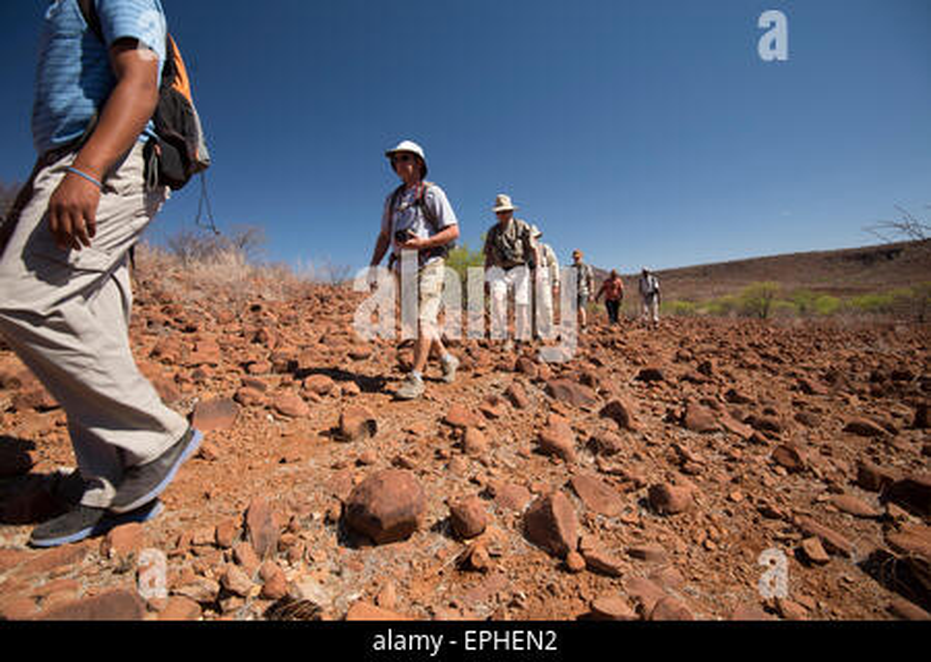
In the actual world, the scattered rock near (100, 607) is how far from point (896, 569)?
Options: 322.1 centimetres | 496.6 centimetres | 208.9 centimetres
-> 208.9 centimetres
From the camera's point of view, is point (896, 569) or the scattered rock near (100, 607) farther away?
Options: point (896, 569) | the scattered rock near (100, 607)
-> point (896, 569)
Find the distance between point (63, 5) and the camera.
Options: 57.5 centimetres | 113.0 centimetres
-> 113.0 centimetres
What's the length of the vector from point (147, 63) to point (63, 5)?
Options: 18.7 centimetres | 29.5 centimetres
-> 29.5 centimetres
